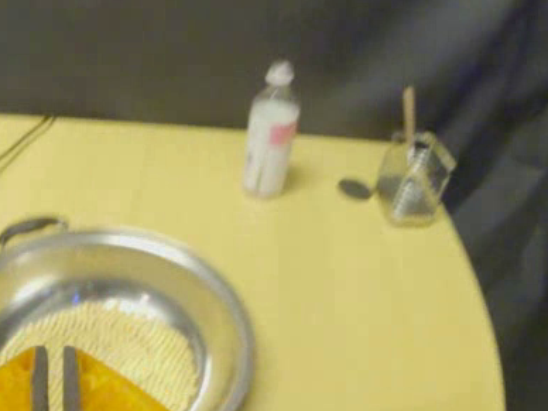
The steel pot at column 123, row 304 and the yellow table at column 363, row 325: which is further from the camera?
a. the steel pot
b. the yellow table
b
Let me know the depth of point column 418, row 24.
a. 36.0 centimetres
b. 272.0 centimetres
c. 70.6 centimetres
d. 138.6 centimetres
c
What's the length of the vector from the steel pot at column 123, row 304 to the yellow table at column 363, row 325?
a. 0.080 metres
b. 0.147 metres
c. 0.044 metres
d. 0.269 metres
d
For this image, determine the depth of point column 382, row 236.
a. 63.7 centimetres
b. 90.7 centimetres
a
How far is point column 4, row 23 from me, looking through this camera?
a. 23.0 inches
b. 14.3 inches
a
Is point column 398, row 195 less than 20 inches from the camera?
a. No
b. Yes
a
